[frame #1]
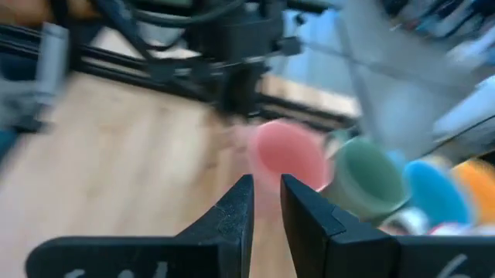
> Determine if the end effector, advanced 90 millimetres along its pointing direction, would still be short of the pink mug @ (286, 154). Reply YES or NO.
YES
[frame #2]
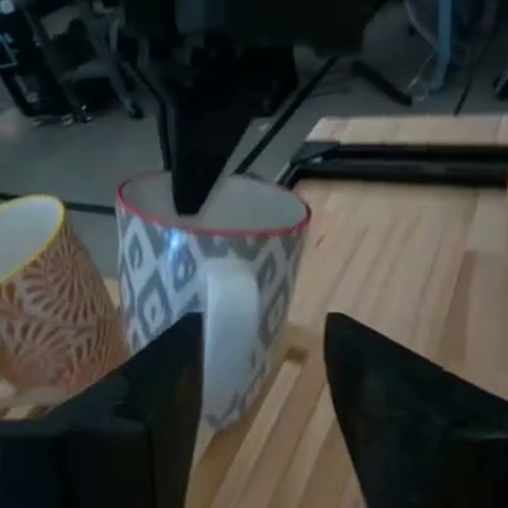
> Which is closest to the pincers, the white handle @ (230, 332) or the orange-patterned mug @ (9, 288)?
the white handle
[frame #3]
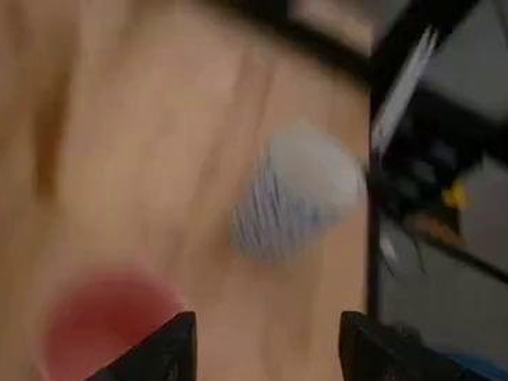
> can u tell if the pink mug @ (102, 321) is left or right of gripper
left
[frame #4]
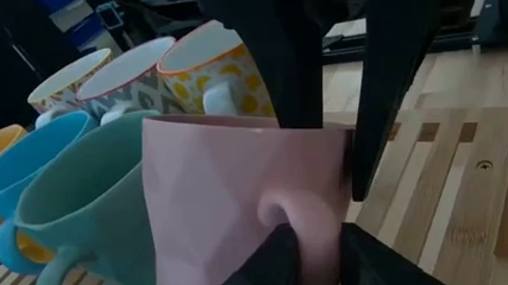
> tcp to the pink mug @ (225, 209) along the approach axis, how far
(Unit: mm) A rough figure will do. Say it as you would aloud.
sixteen millimetres
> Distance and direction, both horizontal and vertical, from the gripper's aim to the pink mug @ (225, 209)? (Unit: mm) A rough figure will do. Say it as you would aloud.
left thirty millimetres and up four millimetres
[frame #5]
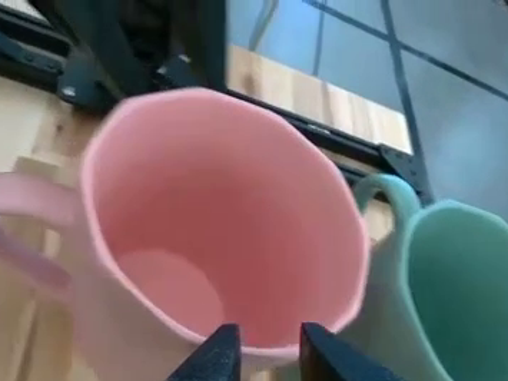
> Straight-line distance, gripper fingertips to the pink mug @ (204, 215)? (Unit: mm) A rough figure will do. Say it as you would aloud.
eighty-six millimetres
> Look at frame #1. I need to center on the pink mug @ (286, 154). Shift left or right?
right
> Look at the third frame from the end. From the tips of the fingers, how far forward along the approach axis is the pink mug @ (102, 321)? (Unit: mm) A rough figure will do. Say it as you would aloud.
one hundred forty-five millimetres
